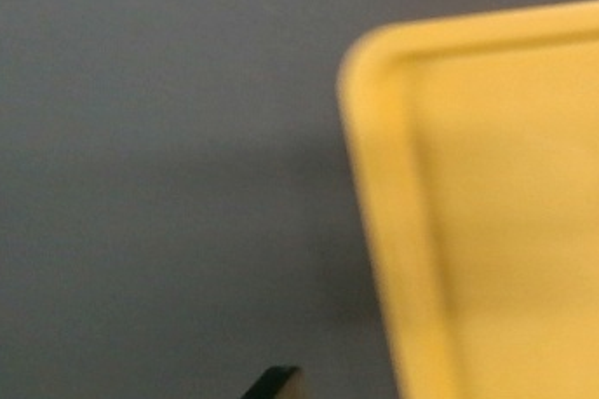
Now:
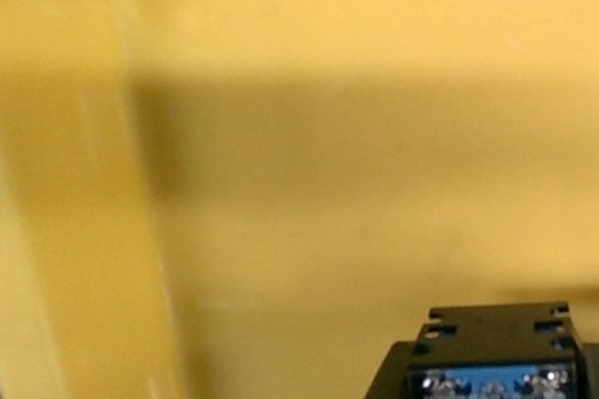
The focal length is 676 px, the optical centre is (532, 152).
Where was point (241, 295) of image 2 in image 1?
[454, 202]
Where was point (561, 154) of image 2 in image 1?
[586, 127]
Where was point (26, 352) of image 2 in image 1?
[384, 224]
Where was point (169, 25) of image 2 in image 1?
[423, 91]
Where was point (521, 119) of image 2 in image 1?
[568, 114]
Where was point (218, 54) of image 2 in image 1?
[443, 100]
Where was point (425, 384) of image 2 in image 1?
moved
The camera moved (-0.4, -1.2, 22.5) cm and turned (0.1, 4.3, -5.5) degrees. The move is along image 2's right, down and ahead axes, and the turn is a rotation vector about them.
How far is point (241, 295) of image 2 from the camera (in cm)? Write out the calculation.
Match in image 1: (454, 202)
Lens distortion: small
Without the rotation = (454, 202) rotated by (-0.1, -4.3, 5.5) degrees = (398, 194)
Disparity in x = 398 - 241 = 157 px
Pixels from centre = 398 - 532 = -134 px
Depth = (focal length · move right - pixels from centre · move ahead) / disparity = (676 · (-0.4) - (-134) · 22.5) / 157 = (-270.4 - (-3015)) / 157 = 2744.6 / 157 = 17.5 cm
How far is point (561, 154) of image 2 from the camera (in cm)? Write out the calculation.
Match in image 1: (586, 127)
Lens distortion: small
Without the rotation = (586, 127) rotated by (-0.1, -4.3, 5.5) degrees = (537, 131)
Disparity in x = 537 - 561 = -24 px
Pixels from centre = 537 - 532 = 5 px
Depth = (focal length · move right - pixels from centre · move ahead) / disparity = (676 · (-0.4) - 5 · 22.5) / (-24) = (-270.4 - 112.5) / (-24) = -382.9 / (-24) = 16.0 cm
